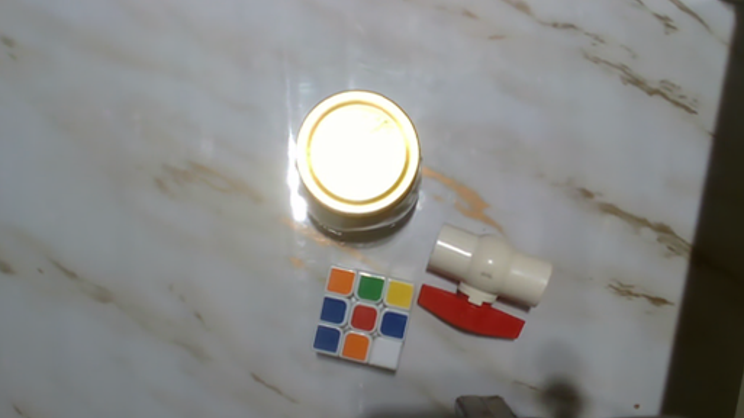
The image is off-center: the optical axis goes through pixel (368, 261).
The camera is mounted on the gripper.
Query: What would the coordinates of the gold-lidded jar be in the camera's reference frame (x right, y down, z forward), in cm?
Result: -0.6, -5.5, 37.1
